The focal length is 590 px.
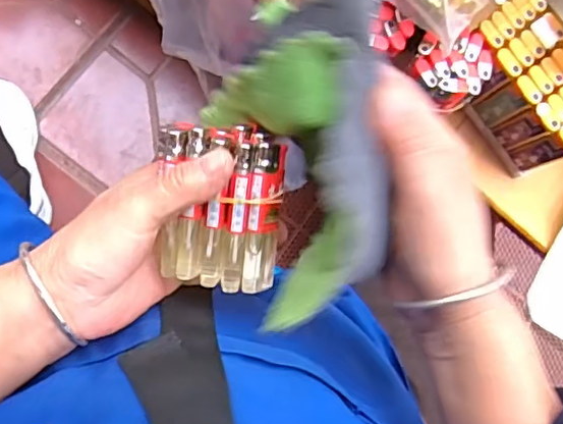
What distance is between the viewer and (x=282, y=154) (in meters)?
0.313

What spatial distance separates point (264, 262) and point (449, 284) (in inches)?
3.87

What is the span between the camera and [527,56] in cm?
45.3

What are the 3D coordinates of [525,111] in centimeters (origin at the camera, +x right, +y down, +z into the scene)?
(18.6, -7.5, 46.1)

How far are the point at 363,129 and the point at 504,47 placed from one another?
0.245m

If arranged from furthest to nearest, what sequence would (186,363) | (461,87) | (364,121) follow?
(461,87) > (186,363) > (364,121)

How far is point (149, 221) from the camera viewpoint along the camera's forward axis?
11.40 inches

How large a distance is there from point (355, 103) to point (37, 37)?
91.5 centimetres

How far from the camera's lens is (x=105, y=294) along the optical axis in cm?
29.6

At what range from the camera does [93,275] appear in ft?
0.945

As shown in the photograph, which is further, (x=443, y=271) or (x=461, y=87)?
(x=461, y=87)

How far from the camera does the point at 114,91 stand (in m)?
1.007

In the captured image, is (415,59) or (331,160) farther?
(415,59)

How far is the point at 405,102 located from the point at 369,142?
0.027 metres

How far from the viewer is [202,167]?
28.6 centimetres

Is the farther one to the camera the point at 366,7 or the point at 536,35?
the point at 536,35

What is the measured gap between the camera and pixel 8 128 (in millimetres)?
941

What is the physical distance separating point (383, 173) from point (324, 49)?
0.199 ft

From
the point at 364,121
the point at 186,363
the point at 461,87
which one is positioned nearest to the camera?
the point at 364,121

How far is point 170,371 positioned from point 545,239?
383 mm

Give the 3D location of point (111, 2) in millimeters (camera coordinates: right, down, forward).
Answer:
(-287, -350, 1034)

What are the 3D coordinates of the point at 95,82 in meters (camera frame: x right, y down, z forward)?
(-0.311, -0.214, 1.010)

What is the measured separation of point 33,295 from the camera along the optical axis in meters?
0.284
